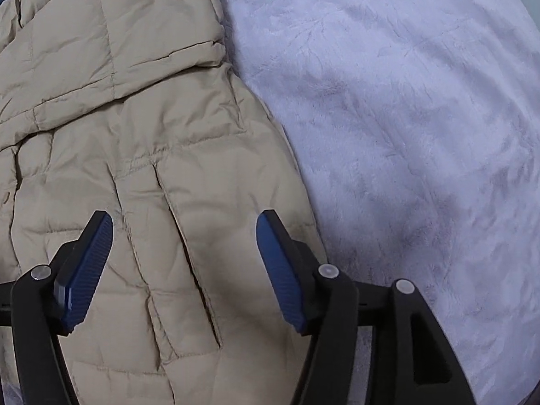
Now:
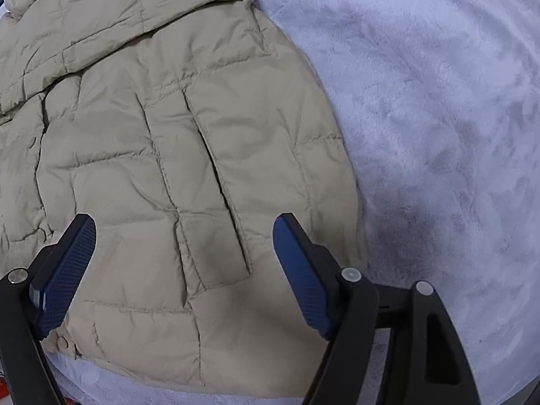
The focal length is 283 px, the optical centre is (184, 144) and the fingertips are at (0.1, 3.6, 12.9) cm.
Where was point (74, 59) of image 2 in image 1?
[45, 118]
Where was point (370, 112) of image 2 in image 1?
[348, 190]
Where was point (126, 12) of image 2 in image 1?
[97, 73]
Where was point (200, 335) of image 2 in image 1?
[175, 395]
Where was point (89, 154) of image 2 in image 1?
[61, 223]
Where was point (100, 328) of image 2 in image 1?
[80, 382]
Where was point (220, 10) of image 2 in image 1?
[194, 78]
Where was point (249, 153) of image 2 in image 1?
[220, 237]
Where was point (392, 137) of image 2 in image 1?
[368, 216]
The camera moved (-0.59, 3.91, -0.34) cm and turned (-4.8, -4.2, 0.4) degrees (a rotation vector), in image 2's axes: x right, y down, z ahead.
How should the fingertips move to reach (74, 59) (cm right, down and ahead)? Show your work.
In image 1: (45, 118)
Lens distortion: too large to triangulate
Estimated depth ≈ 26.0 cm
Right of the camera ≈ -11.1 cm
Down from the camera ≈ -8.6 cm
Offset = (right, down, depth) − fingertips = (-11.1, -8.6, 26.0) − (0.1, 3.6, 12.9) = (-11.2, -12.2, 13.1) cm
Between the fingers? no
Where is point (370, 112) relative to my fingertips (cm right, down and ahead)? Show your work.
In image 1: (348, 190)
Lens distortion: too large to triangulate
Estimated depth ≈ 16.4 cm
Right of the camera ≈ 12.9 cm
Down from the camera ≈ -2.3 cm
Offset = (right, down, depth) − fingertips = (12.9, -2.3, 16.4) − (0.1, 3.6, 12.9) = (12.8, -5.9, 3.5) cm
Between the fingers? no
